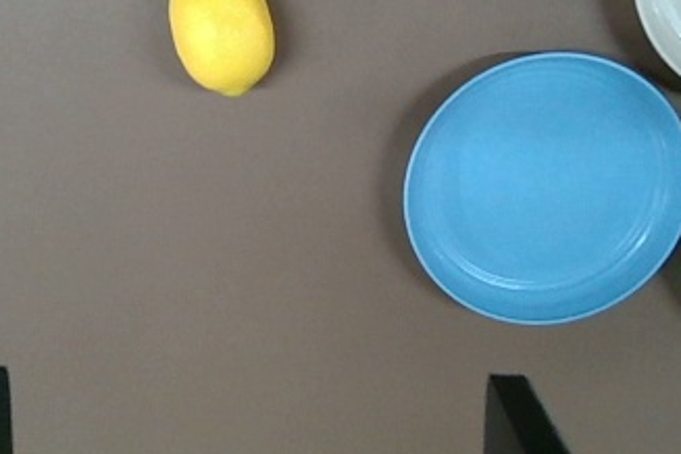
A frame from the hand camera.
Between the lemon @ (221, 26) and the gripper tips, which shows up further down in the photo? the gripper tips
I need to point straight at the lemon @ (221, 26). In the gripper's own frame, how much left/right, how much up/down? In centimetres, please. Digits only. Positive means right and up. (-3.7, 8.3)
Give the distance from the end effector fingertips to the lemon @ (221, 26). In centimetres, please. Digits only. 34.4
